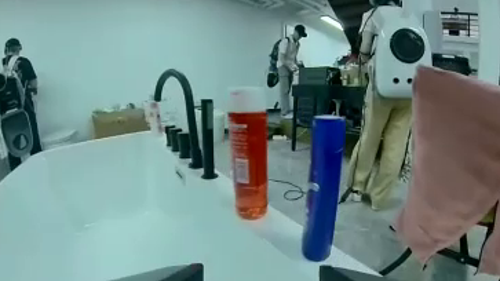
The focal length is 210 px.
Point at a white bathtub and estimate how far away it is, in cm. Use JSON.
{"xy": [94, 214], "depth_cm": 96.5}
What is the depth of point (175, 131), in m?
0.72
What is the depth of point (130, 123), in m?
2.07
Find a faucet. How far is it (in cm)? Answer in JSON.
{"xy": [192, 117], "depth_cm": 56.5}
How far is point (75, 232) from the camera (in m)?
0.87
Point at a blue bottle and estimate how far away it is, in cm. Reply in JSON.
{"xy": [323, 185], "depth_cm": 22.1}
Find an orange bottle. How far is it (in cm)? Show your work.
Pixel: (248, 153)
Edge pixels: (230, 153), (267, 153)
Size in pixels = 267 - 230 = 37 px
True size ≈ 5.7 cm
Depth = focal length × true size / size in pixels = 210 × 5.7 / 37 = 32.4 cm
